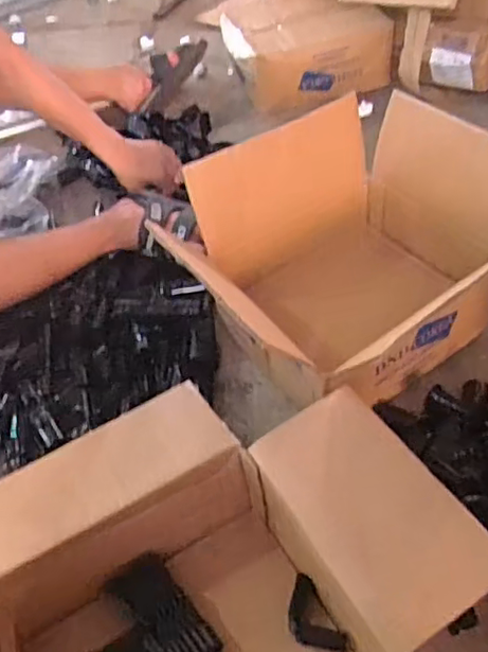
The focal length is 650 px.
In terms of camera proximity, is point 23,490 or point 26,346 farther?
point 26,346

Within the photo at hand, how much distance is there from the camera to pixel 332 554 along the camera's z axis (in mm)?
608

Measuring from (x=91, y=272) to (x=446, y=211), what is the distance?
0.571 m

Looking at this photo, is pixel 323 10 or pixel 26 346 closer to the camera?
pixel 26 346

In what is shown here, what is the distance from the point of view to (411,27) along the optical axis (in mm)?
1434

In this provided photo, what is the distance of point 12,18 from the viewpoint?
6.696 ft

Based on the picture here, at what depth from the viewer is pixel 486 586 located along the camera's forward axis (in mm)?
564

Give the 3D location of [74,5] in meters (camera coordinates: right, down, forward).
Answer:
(-0.542, -1.024, 2.111)

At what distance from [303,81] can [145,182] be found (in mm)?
531

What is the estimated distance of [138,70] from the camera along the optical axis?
1.506 metres

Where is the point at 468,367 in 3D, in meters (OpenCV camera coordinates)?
(0.332, 0.061, 0.946)

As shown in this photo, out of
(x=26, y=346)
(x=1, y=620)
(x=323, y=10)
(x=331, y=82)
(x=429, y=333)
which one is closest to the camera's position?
(x=1, y=620)

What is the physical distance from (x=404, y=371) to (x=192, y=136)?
0.764 meters

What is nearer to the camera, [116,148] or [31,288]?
[31,288]

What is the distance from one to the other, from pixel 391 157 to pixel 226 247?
0.997 feet

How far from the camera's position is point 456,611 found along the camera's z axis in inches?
21.94

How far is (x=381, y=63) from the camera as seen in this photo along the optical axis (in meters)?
1.507

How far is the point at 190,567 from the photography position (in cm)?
74.9

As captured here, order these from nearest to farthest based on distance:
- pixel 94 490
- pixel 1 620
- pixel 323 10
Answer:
pixel 1 620
pixel 94 490
pixel 323 10

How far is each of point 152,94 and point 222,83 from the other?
24.0 centimetres

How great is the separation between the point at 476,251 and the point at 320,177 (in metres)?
0.263

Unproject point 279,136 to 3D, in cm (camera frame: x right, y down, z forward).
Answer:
(5.1, -26.8, 91.9)

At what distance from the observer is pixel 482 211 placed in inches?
35.92
